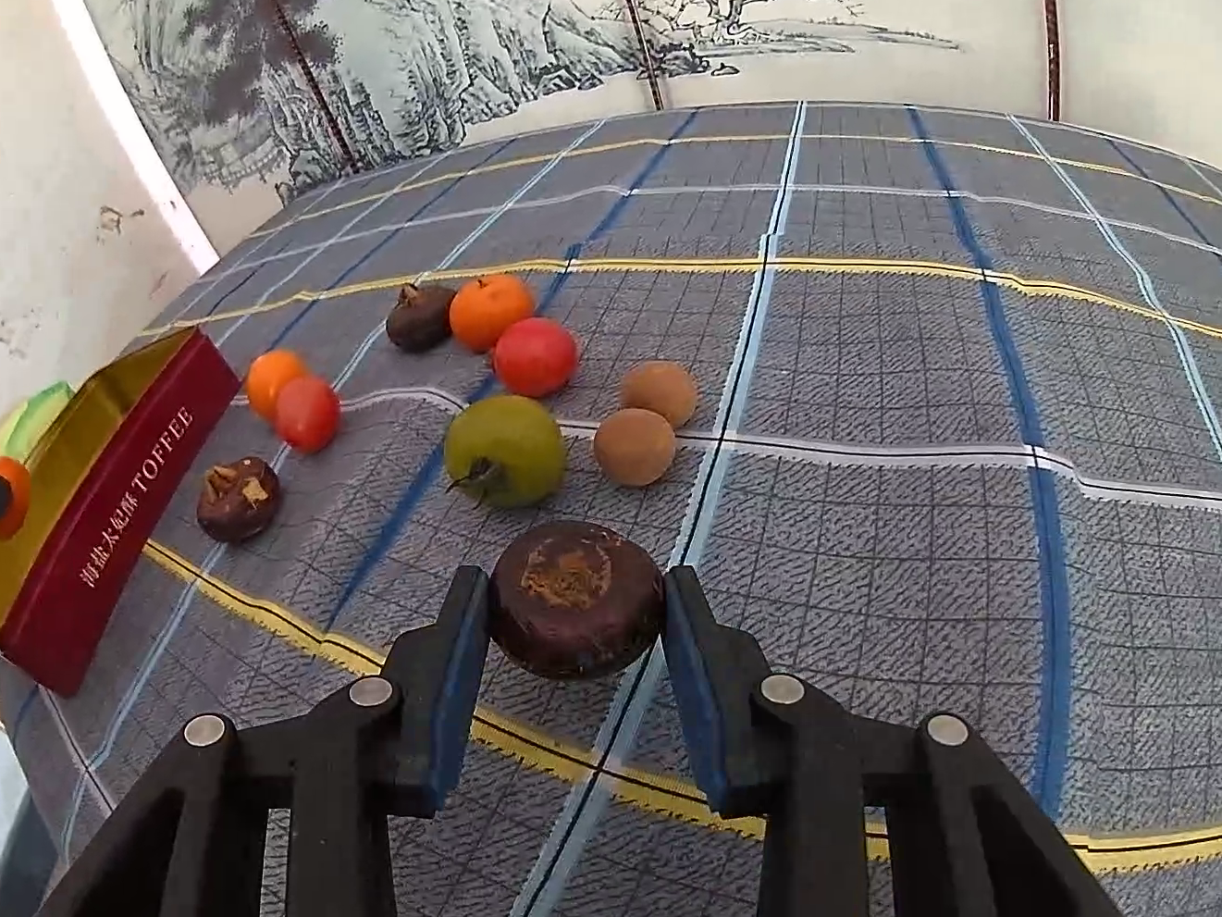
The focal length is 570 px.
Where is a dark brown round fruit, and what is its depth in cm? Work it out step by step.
Pixel: (580, 595)
Edge pixels: (492, 600), (663, 600)
Size in pixels = 663 - 492 = 171 px
True size ≈ 3.5 cm
Depth = focal length · true size / size in pixels = 570 · 3.5 / 171 = 11.7 cm
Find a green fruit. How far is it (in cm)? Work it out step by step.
Pixel: (503, 445)
Edge pixels: (444, 451), (565, 451)
Size in pixels = 565 - 444 = 121 px
True size ≈ 3.7 cm
Depth = focal length · true size / size in pixels = 570 · 3.7 / 121 = 17.4 cm
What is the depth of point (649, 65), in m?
0.58
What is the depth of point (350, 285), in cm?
38.1
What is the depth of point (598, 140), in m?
0.47
